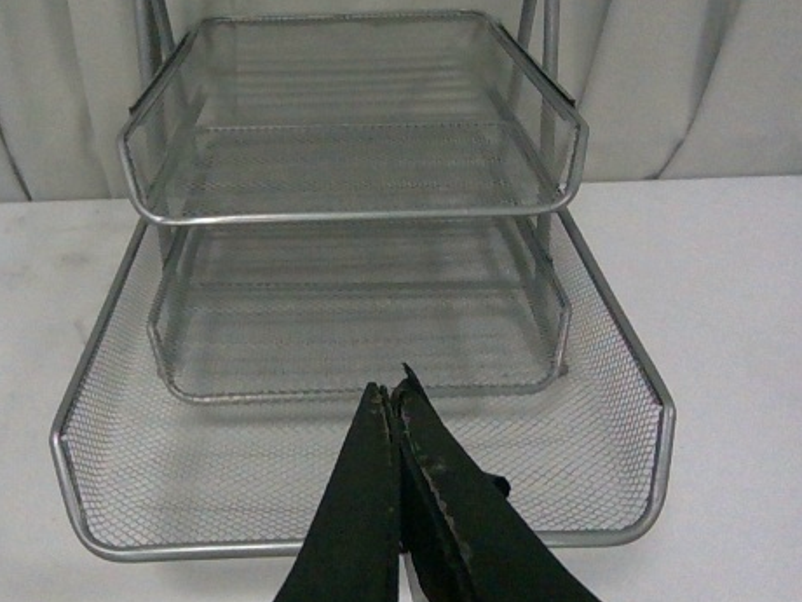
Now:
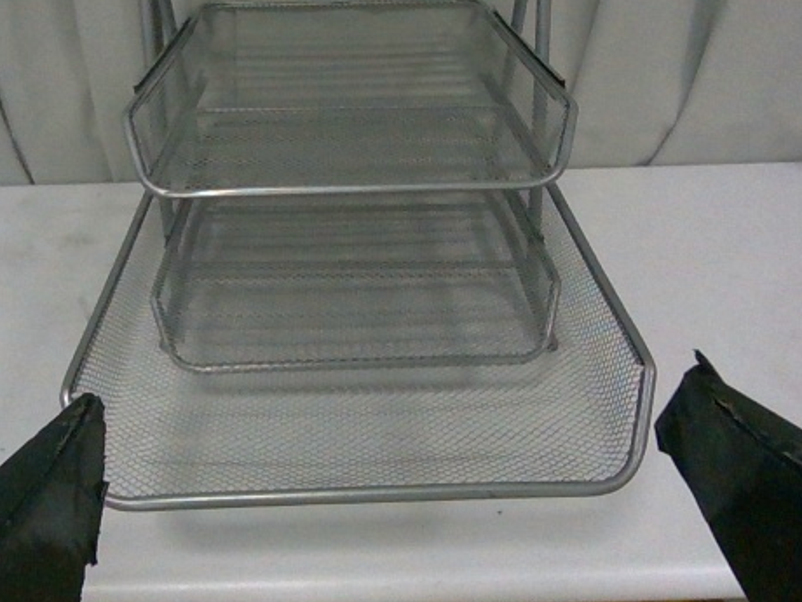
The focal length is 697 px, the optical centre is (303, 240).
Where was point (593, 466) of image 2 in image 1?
[610, 513]
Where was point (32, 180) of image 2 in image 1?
[29, 197]
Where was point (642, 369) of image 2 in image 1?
[660, 409]
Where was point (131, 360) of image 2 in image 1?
[125, 396]
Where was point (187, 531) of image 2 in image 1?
[184, 571]
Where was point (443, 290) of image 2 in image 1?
[449, 312]
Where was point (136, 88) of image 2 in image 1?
[132, 109]
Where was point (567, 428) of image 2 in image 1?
[583, 470]
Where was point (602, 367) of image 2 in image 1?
[618, 404]
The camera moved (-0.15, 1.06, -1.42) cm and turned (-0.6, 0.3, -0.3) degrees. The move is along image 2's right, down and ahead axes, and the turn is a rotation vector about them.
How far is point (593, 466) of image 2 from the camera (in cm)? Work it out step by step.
Same point in image 1: (610, 513)
Lens distortion: small
With the camera's turn undone = (610, 513) rotated by (0.6, -0.3, 0.3) degrees = (603, 506)
Parallax in y = 506 - 466 = 40 px
Pixels from centre = 506 - 240 = 266 px
Depth = (focal length * move down - pixels from centre * move ahead) / parallax = (697 * 1.06 - 266 * (-1.42)) / 40 = (738.82 - (-377.72)) / 40 = 1116.54 / 40 = 27.9 cm
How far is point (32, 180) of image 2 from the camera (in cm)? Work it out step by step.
Same point in image 1: (29, 197)
Lens distortion: small
With the camera's turn undone = (29, 197) rotated by (0.6, -0.3, 0.3) degrees = (25, 188)
Parallax in y = 188 - 180 = 8 px, too small to triangulate
Depth: about 73.0 cm
